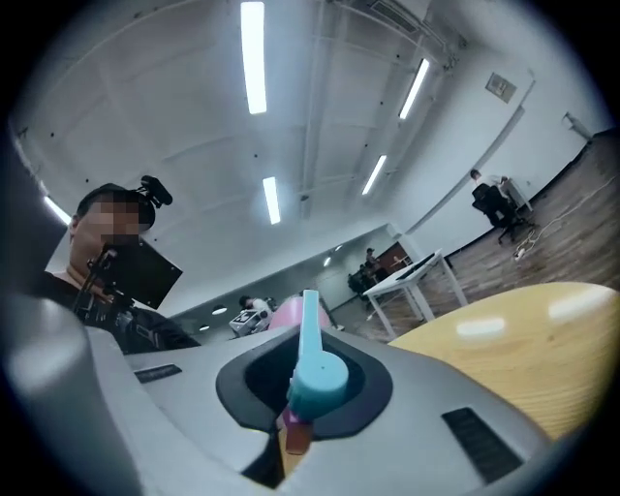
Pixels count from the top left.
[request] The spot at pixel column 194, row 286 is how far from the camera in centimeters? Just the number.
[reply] 403
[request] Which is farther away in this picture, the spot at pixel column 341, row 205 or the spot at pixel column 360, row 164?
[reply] spot at pixel column 341, row 205
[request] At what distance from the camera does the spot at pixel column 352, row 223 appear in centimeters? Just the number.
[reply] 610
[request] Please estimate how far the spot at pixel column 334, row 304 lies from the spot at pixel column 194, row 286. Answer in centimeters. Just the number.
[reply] 511
